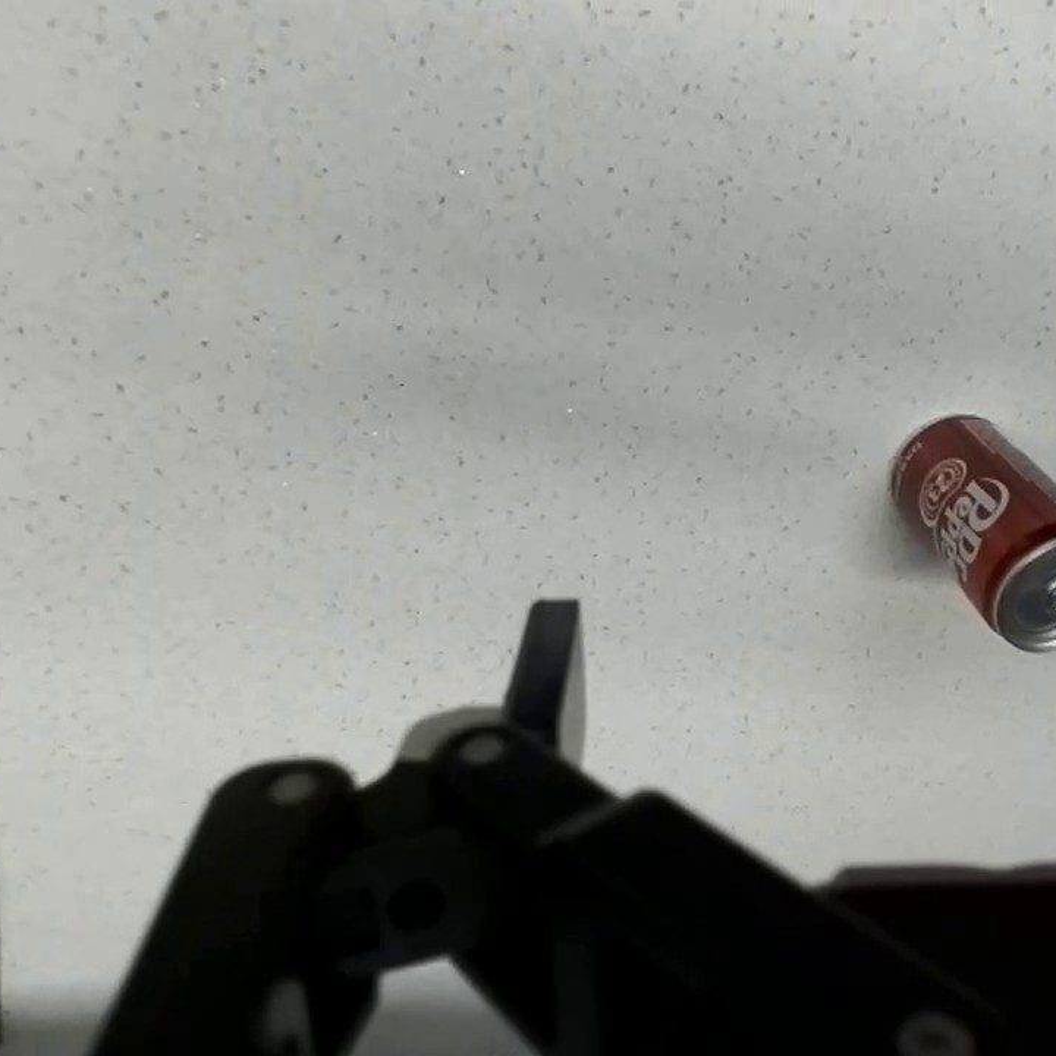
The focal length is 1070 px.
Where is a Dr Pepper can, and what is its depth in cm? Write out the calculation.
Pixel: (1034, 559)
Endpoints: (958, 578), (1053, 483)
Size in pixels = sqrt((1053 - 958)^2 + (578 - 483)^2) = 134 px
Actual size ≈ 5.3 cm
Distance from the camera = focal length * actual size / size in pixels = 1070 * 5.3 / 134 = 42.3 cm
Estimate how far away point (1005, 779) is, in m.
0.615
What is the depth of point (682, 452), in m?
0.462
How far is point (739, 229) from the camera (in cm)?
41.7
